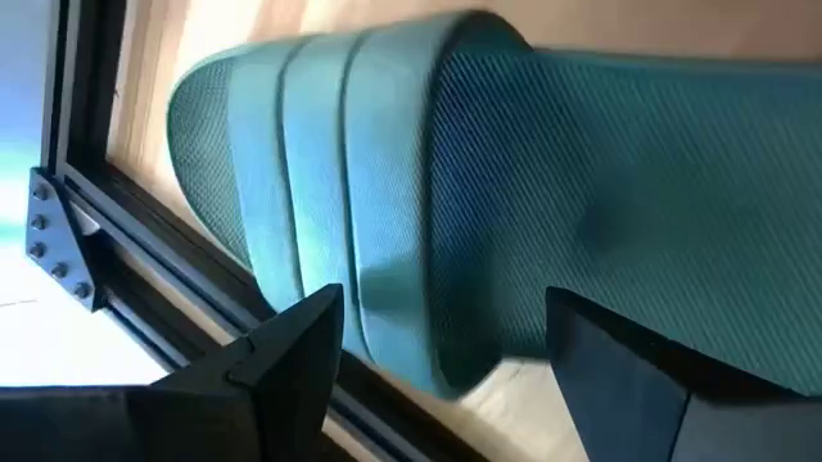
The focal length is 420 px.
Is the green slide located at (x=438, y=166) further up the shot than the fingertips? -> Yep
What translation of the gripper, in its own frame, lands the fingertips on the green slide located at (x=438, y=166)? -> Left: 0.004 m, up: 0.036 m, forward: 0.007 m
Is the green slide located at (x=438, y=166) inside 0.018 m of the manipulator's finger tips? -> Nope
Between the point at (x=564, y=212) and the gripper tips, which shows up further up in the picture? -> The point at (x=564, y=212)
